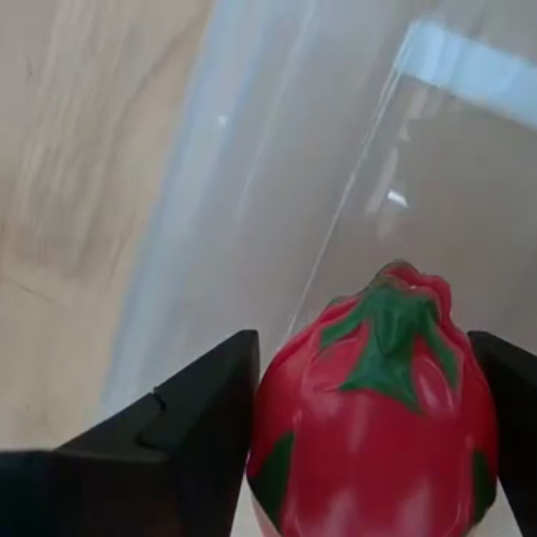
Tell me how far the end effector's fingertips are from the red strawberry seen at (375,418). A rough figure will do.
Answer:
Close to 4 cm.
